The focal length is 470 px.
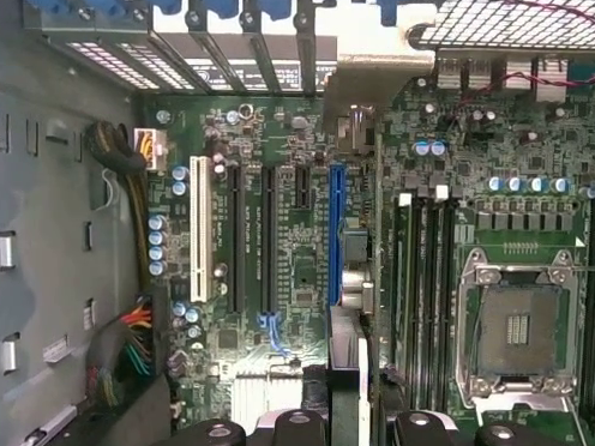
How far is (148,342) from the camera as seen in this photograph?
0.276 metres

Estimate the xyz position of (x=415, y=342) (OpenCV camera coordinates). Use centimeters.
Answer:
(7.4, 7.5, 29.0)

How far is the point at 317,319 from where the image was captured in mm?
293

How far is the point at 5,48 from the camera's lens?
0.577 ft

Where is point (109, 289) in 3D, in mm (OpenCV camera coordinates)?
(-101, 36, 260)

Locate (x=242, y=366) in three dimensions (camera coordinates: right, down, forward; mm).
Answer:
(-34, 90, 296)

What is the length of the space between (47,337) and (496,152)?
0.258 m

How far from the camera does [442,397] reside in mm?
290

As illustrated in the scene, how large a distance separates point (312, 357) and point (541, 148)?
7.60 inches

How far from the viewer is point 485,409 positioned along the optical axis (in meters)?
0.279

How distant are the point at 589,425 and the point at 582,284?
90 mm

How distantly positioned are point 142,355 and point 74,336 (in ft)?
0.164

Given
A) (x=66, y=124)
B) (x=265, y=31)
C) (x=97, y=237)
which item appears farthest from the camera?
(x=97, y=237)

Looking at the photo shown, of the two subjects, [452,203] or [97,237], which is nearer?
[97,237]

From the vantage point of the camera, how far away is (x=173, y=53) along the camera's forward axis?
0.695ft

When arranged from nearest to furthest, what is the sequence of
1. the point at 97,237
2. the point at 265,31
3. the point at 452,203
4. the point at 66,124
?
1. the point at 265,31
2. the point at 66,124
3. the point at 97,237
4. the point at 452,203

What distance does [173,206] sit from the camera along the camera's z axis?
29.3 cm

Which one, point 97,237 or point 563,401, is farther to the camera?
point 563,401

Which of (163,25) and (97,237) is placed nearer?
(163,25)

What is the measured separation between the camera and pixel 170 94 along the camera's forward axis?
11.44 inches

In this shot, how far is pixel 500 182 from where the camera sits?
278 millimetres

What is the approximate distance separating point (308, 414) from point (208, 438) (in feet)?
0.083

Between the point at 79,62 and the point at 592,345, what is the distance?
33.0 centimetres
